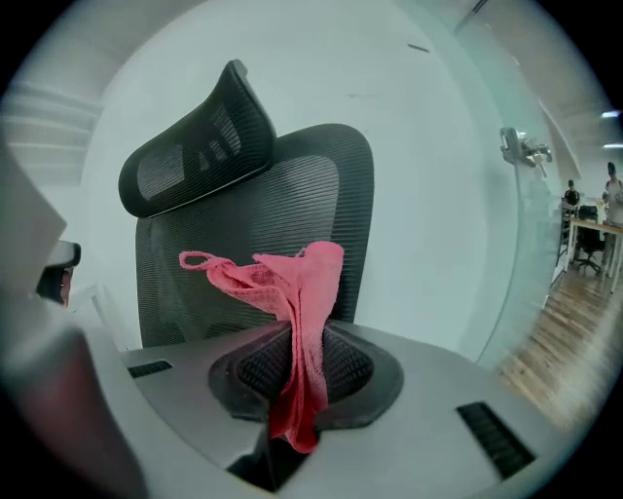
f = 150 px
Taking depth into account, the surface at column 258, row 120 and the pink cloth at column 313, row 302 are 15 cm apart.
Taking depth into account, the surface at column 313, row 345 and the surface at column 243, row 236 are 15 cm apart.
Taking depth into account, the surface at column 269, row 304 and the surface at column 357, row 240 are 10 cm apart.
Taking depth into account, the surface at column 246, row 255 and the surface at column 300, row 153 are 15 cm apart.
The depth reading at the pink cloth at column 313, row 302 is 9 cm.
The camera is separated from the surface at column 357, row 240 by 14 cm.
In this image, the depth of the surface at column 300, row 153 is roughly 17 cm.
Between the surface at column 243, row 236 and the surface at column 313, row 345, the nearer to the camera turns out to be the surface at column 313, row 345.
